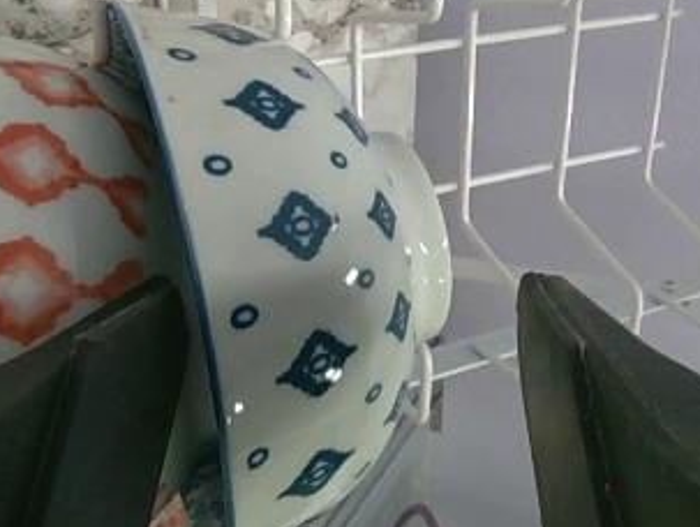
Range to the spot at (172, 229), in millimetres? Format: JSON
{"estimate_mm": 153}

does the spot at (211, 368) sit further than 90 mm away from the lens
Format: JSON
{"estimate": true}

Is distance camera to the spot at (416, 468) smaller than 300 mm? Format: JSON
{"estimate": false}

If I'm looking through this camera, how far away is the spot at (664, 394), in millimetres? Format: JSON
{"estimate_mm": 93}

